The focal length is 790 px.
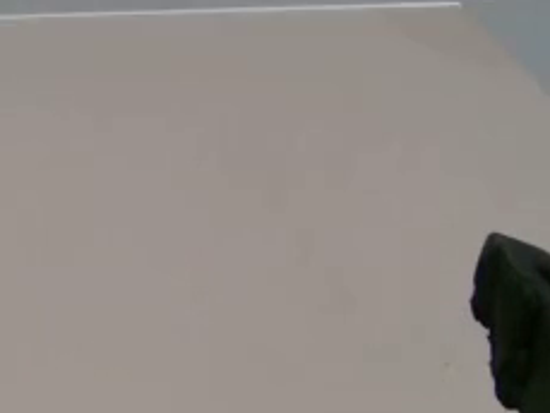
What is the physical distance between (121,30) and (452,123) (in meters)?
0.281

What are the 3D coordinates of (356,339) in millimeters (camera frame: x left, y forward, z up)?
(-41, 420, -71)

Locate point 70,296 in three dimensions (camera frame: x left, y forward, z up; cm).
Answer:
(11.2, 41.5, -4.9)

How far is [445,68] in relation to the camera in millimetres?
669

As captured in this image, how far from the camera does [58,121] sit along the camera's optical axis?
55.1 centimetres

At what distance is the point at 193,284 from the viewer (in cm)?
43.6

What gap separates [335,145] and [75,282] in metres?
0.219

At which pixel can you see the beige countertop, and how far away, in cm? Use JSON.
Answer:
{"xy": [157, 157], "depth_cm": 52.8}

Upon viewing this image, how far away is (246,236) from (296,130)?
0.411 feet

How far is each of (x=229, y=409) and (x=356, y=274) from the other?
0.406ft

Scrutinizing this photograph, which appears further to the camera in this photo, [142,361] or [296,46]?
[296,46]

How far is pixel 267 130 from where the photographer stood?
1.863ft

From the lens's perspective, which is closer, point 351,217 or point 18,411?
point 18,411

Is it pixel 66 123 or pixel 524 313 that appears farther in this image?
pixel 66 123

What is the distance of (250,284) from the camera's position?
442 mm

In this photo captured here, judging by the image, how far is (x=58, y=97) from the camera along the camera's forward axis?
57.7 centimetres

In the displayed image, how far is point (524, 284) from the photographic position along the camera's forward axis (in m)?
0.115

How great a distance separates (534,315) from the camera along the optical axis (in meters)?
0.113
